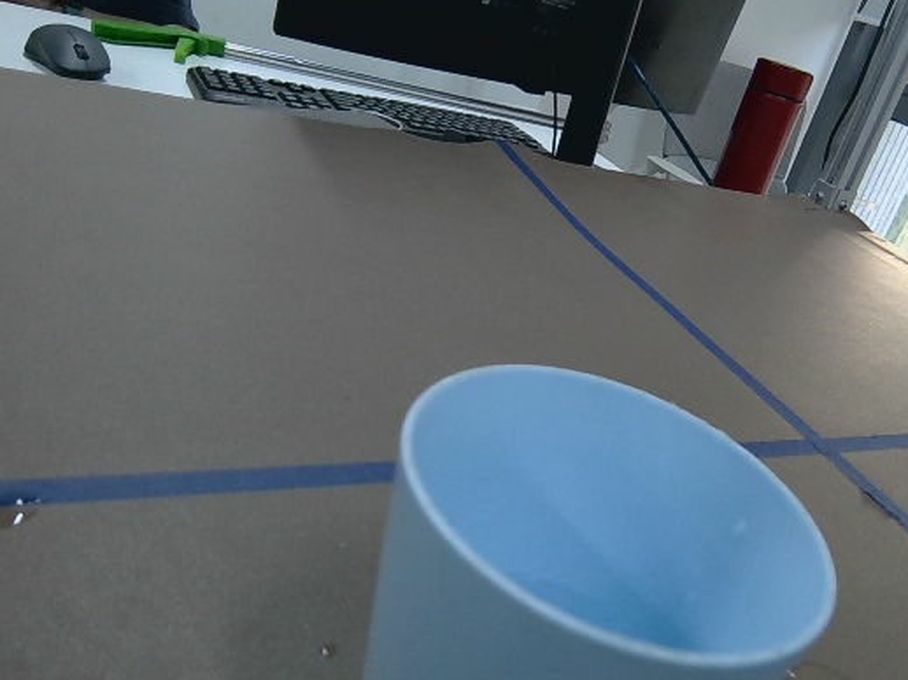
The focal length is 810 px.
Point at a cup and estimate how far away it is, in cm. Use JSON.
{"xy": [602, 579], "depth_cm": 19.4}
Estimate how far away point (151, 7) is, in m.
1.290
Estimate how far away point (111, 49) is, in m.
0.970
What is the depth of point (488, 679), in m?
0.128
